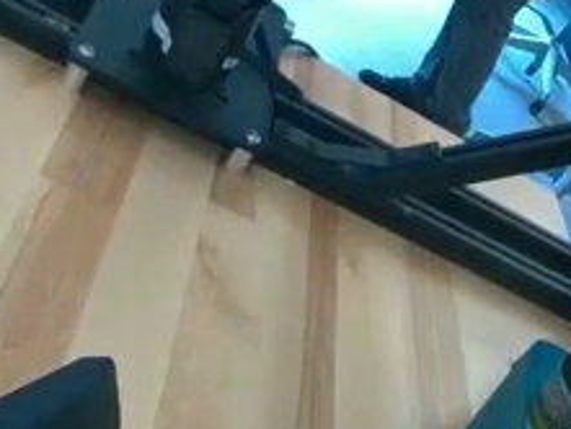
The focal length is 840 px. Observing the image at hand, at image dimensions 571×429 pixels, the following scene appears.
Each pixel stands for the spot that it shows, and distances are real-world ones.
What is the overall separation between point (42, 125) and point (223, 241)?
11.4cm

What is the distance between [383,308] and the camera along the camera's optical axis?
19.53 inches

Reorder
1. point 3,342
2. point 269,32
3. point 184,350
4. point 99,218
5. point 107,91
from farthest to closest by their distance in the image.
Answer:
1. point 269,32
2. point 107,91
3. point 99,218
4. point 184,350
5. point 3,342

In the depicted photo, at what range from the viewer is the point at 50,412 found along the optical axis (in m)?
0.087

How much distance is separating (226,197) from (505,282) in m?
0.221

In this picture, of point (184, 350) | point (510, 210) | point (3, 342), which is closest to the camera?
point (3, 342)

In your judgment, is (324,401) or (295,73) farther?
(295,73)

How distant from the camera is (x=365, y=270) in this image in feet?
1.692

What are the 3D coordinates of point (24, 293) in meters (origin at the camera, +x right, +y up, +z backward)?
(-0.112, -0.035, -0.370)

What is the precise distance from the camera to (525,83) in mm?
3297

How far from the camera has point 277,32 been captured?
57.0 centimetres

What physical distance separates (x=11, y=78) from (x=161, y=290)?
0.155m

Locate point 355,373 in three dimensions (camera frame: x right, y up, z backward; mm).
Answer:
(38, -85, -441)

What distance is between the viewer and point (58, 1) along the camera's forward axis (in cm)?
53.4

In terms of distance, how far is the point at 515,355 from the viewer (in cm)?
53.5

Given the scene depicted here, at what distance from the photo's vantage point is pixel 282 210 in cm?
51.6

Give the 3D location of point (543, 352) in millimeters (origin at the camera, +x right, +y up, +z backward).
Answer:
(134, -71, -421)

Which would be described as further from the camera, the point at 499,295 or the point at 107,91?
the point at 499,295

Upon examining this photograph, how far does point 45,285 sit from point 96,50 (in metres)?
0.167

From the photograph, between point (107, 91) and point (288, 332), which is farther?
point (107, 91)

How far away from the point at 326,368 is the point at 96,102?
0.673 ft

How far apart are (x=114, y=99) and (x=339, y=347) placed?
0.655 feet

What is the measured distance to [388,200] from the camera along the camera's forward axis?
21.82 inches
